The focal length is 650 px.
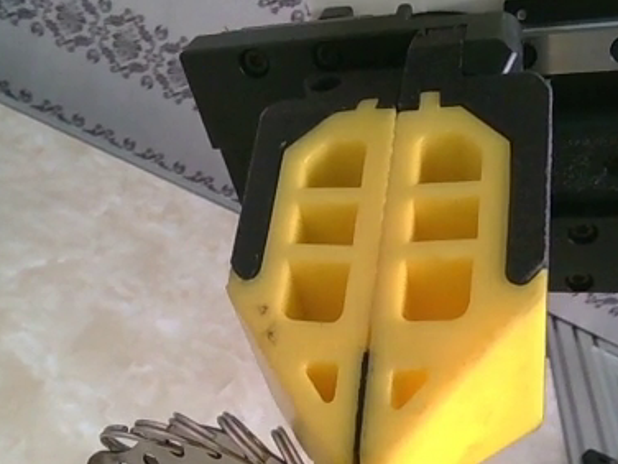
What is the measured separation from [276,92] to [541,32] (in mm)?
56

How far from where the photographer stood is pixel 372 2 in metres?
0.140

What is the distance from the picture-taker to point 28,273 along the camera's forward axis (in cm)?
49.6

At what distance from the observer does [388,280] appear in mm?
99

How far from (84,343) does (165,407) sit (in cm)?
7.5

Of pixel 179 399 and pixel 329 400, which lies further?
pixel 179 399

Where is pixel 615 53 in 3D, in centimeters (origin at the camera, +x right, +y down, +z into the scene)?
(6.2, -3.6, 13.0)

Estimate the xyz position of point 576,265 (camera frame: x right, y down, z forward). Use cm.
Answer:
(6.3, 0.8, 14.8)

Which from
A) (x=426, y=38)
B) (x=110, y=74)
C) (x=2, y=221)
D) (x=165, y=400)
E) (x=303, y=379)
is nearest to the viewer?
(x=303, y=379)

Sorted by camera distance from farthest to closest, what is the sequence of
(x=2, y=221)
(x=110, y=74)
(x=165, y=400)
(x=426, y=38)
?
1. (x=110, y=74)
2. (x=2, y=221)
3. (x=165, y=400)
4. (x=426, y=38)

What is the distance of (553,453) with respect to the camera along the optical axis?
56.5 centimetres

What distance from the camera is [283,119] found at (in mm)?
125

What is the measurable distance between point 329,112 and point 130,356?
0.389m

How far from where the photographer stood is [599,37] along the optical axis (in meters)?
0.127

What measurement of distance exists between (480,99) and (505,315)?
41mm

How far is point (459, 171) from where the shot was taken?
11.3 cm

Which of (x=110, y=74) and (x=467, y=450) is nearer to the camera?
(x=467, y=450)

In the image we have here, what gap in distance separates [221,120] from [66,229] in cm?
43.8

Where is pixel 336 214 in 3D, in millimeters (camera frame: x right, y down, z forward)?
(5, -3, 111)

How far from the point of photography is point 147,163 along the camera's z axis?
71.3 centimetres

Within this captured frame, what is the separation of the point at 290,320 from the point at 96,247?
478 millimetres

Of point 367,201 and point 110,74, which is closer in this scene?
point 367,201

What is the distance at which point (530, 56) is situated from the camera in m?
0.133
